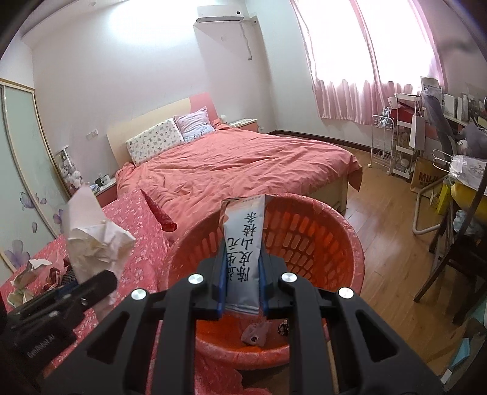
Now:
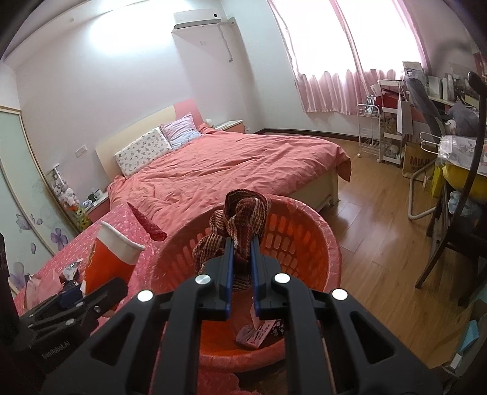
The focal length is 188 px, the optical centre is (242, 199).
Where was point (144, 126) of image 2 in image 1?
[157, 116]
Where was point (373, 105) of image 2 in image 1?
[388, 117]
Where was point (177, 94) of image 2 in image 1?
[194, 87]
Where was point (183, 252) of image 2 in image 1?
[202, 243]
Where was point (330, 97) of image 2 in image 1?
[345, 105]
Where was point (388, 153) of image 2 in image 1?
[398, 167]
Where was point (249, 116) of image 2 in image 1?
[264, 116]
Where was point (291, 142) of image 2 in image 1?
[306, 145]
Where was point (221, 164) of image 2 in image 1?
[234, 161]
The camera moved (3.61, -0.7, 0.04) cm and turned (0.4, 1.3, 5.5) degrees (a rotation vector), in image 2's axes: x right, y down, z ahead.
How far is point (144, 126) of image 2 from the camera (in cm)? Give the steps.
Match in image 1: (157, 116)
Lens distortion: too large to triangulate
Estimated depth ≈ 201.0 cm
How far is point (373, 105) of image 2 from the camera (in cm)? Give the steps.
Match in image 1: (388, 117)
Lens distortion: too large to triangulate
Estimated depth ≈ 121.3 cm
